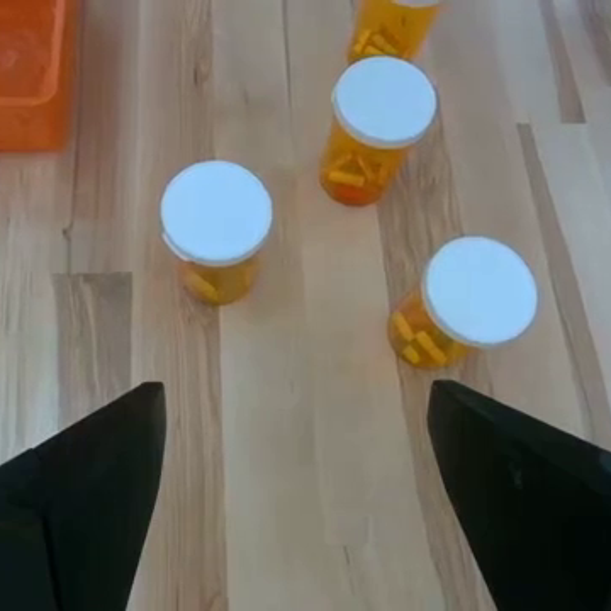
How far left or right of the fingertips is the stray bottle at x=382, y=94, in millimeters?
For the stray bottle at x=382, y=94: 46 mm to the right.
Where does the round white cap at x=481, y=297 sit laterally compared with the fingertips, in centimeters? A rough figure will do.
8 cm to the right, approximately.
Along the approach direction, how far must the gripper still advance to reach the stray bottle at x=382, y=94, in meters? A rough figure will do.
That'd be 0.16 m.
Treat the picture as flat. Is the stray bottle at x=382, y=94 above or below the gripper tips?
The stray bottle at x=382, y=94 appears above the gripper tips in the picture.
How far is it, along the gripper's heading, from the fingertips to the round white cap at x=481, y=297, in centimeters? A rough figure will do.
11 cm more.
